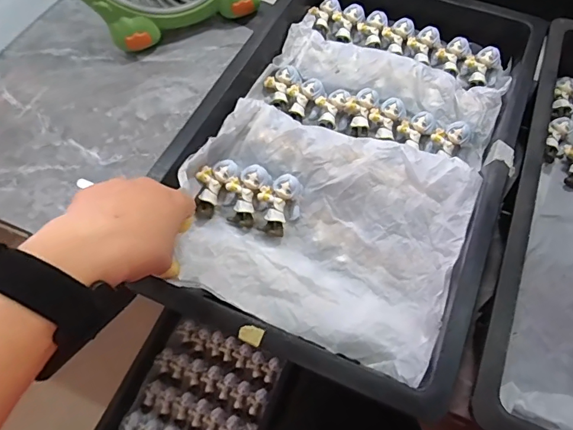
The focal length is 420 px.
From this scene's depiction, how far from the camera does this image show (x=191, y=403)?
0.95 metres

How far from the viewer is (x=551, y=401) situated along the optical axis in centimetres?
32.6

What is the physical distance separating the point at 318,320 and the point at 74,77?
0.47m

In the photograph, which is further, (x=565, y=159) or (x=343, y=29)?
(x=343, y=29)

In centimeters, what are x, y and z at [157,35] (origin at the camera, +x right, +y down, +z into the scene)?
(-16.9, -24.4, 58.1)

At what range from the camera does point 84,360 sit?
4.500 ft

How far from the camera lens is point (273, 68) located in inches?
19.53

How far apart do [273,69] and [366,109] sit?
0.13 metres

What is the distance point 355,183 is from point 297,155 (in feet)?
0.23

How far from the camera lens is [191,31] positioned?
0.62 metres

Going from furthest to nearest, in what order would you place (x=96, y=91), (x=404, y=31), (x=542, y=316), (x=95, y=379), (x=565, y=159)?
(x=95, y=379), (x=96, y=91), (x=404, y=31), (x=565, y=159), (x=542, y=316)

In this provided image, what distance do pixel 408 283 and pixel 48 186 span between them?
0.42 m

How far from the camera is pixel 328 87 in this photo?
488 mm

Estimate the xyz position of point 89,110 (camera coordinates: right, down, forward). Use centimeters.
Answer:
(-24.3, -13.6, 57.1)

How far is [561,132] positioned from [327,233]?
297mm

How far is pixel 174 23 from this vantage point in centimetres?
58.3

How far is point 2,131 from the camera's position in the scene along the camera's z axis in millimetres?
572

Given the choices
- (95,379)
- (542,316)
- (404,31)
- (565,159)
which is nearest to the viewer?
(542,316)

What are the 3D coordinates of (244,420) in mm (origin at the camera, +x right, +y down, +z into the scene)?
(-73, 410, 908)

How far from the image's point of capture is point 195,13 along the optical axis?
0.58 metres

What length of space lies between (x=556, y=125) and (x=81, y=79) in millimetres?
609

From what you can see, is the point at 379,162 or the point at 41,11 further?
the point at 41,11
